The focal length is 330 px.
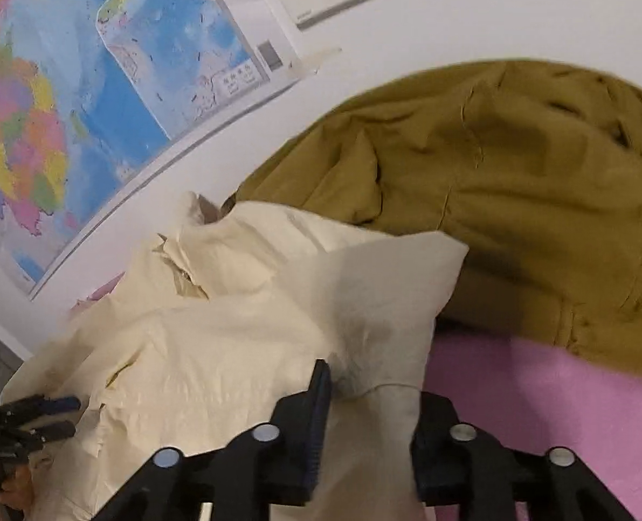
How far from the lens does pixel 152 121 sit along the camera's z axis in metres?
0.343

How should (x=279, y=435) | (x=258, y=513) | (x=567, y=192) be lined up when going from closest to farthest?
(x=258, y=513)
(x=279, y=435)
(x=567, y=192)

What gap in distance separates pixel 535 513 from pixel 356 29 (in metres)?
0.310

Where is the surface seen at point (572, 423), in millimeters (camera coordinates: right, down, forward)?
(100, 63, 91)

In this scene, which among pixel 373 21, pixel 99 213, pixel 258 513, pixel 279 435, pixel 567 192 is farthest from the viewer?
pixel 99 213

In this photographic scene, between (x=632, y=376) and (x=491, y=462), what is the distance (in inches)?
3.75

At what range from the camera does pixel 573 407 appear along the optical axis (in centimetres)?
9.5

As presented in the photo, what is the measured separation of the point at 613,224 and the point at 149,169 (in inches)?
17.88

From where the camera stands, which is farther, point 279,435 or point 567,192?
point 567,192

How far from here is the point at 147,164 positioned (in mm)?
371

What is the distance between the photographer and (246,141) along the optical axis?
0.315m

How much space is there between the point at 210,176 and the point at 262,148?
79 millimetres

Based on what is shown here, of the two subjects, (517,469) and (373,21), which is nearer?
(517,469)

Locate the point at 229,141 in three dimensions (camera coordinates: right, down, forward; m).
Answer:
(-0.096, -0.125, 0.319)

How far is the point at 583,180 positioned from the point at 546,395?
9.6 cm

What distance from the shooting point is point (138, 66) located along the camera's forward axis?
299 millimetres

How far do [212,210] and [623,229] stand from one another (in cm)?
38.4

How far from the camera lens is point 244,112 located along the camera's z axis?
0.972 ft

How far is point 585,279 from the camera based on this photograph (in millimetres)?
106

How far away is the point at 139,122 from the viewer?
0.337 m

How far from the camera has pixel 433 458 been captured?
6.8 centimetres

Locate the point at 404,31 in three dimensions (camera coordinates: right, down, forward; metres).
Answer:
(0.060, -0.189, 0.215)

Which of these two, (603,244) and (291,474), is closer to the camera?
(291,474)
